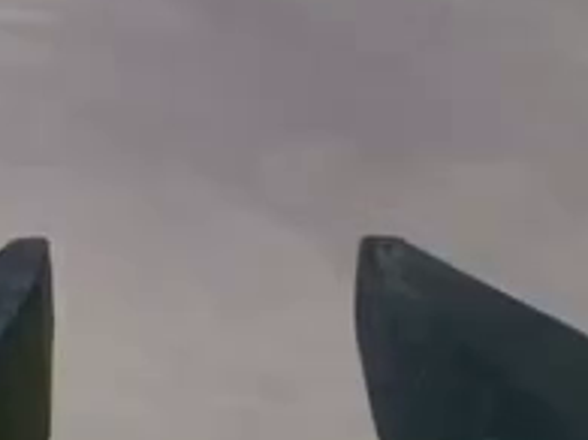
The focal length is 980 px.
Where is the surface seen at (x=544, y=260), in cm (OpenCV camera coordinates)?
(3.2, 0.5, 13.9)

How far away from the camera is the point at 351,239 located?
13.7 cm

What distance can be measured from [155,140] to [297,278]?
0.028 meters

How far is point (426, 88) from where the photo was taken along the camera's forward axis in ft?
0.420

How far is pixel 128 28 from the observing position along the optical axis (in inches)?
4.86

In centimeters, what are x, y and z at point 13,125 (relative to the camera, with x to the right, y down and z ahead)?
(-3.8, -1.3, 12.8)

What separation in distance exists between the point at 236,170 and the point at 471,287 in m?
0.045

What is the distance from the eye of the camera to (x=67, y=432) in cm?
14.9

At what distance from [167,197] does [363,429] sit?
46 millimetres

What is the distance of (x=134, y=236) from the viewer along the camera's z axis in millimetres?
136

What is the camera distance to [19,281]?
0.088 meters

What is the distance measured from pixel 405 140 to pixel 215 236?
2.9 cm

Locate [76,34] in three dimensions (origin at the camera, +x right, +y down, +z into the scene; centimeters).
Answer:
(-2.8, -2.4, 12.3)

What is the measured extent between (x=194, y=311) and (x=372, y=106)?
39 millimetres

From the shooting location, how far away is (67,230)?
0.443 feet

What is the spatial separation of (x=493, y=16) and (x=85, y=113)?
0.053 m

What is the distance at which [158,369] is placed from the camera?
14.5cm

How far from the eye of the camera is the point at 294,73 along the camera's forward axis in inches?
4.99
